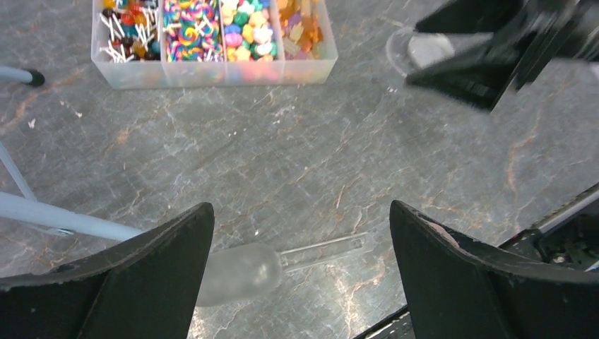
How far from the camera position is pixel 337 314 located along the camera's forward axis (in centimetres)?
36.2

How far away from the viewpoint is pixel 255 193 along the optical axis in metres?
0.383

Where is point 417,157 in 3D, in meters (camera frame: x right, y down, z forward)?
(0.167, -0.020, 0.451)

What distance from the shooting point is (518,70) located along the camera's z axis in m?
0.220

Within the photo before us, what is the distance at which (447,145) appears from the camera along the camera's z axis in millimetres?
469

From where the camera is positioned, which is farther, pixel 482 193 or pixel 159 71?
pixel 482 193

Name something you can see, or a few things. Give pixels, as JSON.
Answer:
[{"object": "clear plastic scoop", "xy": [241, 272]}]

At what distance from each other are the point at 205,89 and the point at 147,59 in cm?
7.7

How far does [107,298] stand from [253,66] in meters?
0.352

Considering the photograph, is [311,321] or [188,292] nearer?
[188,292]

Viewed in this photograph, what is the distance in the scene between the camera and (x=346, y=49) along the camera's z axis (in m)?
0.480

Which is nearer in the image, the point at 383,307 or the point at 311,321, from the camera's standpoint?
the point at 311,321

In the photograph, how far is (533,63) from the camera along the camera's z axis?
21.0 centimetres

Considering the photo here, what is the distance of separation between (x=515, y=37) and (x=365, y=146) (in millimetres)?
249

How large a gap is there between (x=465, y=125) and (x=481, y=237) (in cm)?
17.7

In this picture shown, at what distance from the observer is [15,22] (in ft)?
1.242

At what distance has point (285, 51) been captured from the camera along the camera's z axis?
0.424 metres

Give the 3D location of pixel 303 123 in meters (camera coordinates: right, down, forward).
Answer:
(-0.001, -0.065, 0.425)
